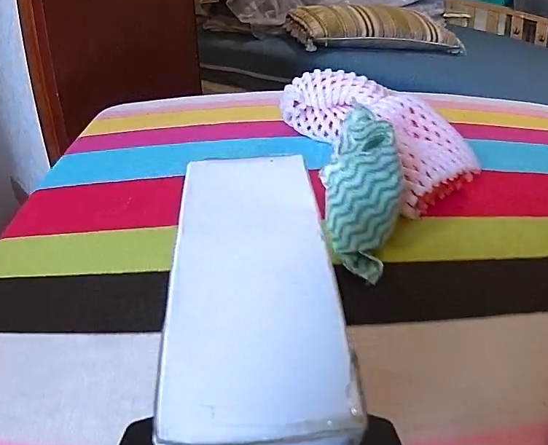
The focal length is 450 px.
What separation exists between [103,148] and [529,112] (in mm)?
464

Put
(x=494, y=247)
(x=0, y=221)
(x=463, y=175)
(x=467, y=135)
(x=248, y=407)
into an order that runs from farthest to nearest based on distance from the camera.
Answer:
(x=0, y=221) > (x=467, y=135) > (x=463, y=175) > (x=494, y=247) > (x=248, y=407)

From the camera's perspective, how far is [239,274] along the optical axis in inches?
3.82

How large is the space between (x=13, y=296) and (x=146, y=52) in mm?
529

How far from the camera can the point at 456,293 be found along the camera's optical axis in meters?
0.213

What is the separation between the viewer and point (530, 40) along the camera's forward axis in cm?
275.5

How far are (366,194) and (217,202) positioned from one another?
12.4 cm

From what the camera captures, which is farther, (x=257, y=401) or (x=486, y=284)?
(x=486, y=284)

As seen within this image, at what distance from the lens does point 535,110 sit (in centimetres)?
46.8

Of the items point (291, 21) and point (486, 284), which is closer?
point (486, 284)

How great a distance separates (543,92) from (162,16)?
1028mm

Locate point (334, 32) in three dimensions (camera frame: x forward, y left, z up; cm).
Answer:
(131.3, -19.0, 59.8)

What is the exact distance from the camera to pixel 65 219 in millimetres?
287

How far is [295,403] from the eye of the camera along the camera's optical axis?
7.3 centimetres

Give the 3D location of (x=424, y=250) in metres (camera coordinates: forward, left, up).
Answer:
(0.244, -0.085, -0.015)

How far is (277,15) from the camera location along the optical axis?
156.4 centimetres

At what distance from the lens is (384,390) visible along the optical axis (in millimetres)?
167
